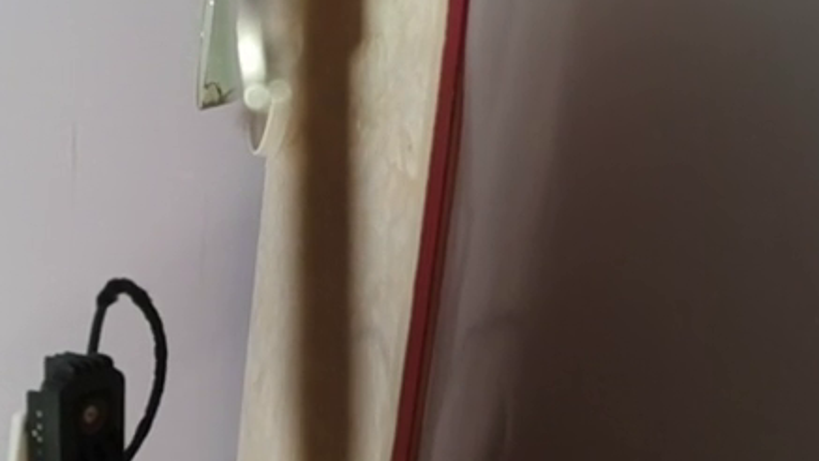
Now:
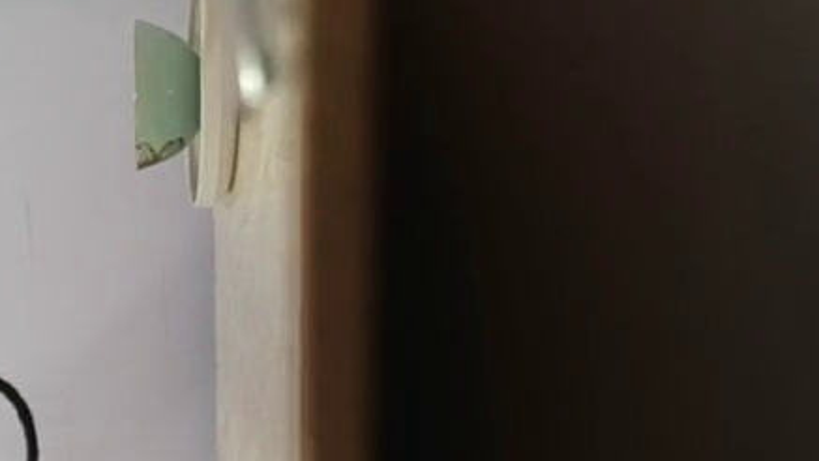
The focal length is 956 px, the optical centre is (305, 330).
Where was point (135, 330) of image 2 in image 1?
[173, 274]
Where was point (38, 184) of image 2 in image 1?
[90, 114]
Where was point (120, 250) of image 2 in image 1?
[167, 190]
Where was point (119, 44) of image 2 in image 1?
out of view
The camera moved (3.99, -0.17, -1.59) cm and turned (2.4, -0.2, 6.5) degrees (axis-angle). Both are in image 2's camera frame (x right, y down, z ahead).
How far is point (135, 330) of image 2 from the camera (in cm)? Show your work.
Match in image 1: (173, 274)
Lens distortion: small
Without the rotation = (173, 274) rotated by (-2.4, 0.2, -6.5) degrees = (173, 329)
Disparity in x = 173 - 135 = 38 px
Pixels from centre = 173 - 305 = -132 px
Depth = (focal length * move right - pixels from centre * move ahead) / disparity = (956 * 3.99 - (-132) * (-1.59)) / 38 = (3814.44 - 209.88) / 38 = 3604.56 / 38 = 94.9 cm
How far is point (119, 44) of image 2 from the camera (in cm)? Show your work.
Match in image 1: out of view, so can't triangulate
Depth by eye: about 89.1 cm
